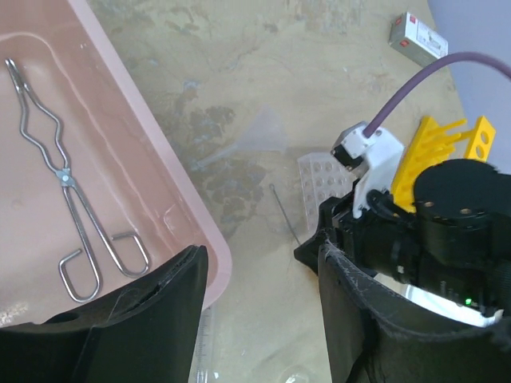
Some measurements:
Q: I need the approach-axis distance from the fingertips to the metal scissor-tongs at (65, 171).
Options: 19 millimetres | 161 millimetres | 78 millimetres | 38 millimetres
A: 161 millimetres
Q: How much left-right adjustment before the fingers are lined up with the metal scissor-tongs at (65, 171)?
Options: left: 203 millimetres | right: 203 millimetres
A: left: 203 millimetres
